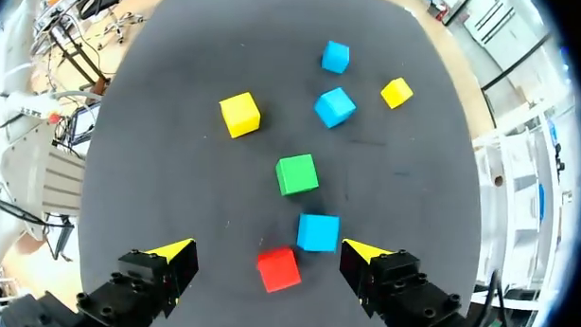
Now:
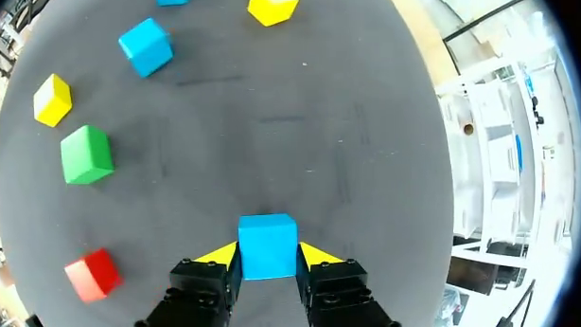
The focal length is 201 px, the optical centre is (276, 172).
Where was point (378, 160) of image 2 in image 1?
[442, 201]
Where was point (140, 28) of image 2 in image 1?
[337, 95]
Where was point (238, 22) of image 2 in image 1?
[377, 101]
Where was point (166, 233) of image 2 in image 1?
[342, 236]
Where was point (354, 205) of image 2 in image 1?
[431, 226]
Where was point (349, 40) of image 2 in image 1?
[431, 120]
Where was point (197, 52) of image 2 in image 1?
[359, 120]
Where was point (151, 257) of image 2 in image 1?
[327, 253]
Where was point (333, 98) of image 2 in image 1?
[425, 162]
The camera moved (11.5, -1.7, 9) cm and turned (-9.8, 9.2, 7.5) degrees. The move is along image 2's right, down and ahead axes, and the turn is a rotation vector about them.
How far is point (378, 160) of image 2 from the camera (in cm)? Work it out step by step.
Match in image 1: (442, 201)
Lens distortion: too large to triangulate
Depth by eye ≈ 15.9 cm
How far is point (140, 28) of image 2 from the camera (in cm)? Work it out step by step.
Match in image 1: (337, 95)
Lens distortion: too large to triangulate
Depth by eye ≈ 9.0 cm
